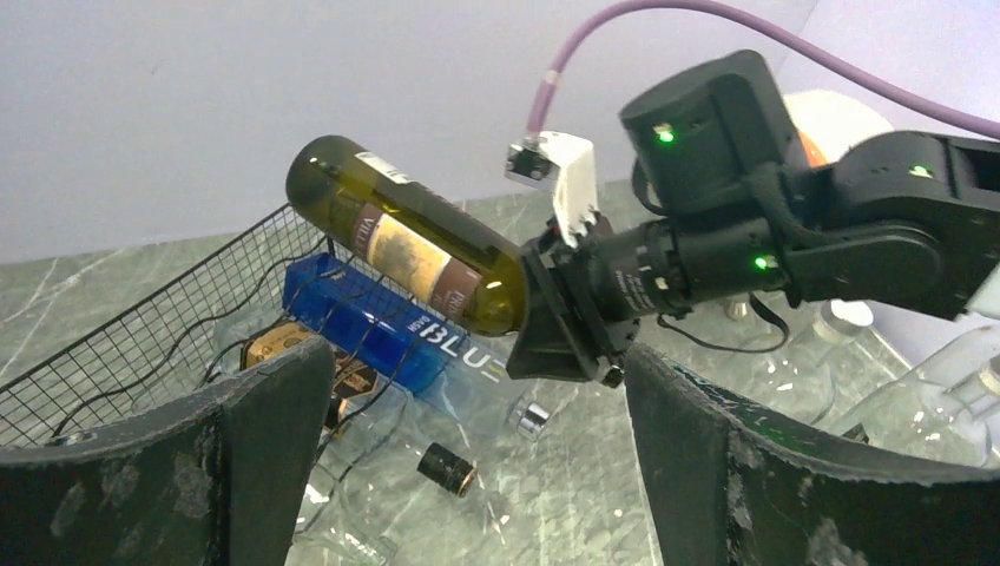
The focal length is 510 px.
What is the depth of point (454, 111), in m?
0.665
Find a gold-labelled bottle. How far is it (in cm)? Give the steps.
Pixel: (439, 252)
Opposite edges: (387, 275), (437, 196)
Apparent span = √((437 - 387)² + (275 - 196)²) = 93 px
True span ≈ 7.0 cm
Depth = focal length · true span / apparent span = 510 · 7.0 / 93 = 38.4 cm
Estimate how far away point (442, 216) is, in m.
0.371
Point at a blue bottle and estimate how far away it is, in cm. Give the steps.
Pixel: (344, 303)
Opposite edges: (290, 265), (541, 430)
Apparent span = √((541 - 290)² + (430 - 265)²) = 300 px
True span ≈ 31.1 cm
Depth = focal length · true span / apparent span = 510 · 31.1 / 300 = 52.9 cm
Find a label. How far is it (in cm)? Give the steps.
Pixel: (394, 248)
Opposite edges: (355, 225), (469, 299)
Apparent span = √((469 - 355)² + (299 - 225)²) = 136 px
True span ≈ 10.0 cm
Depth = focal length · true span / apparent span = 510 · 10.0 / 136 = 37.5 cm
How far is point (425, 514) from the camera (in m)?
0.467
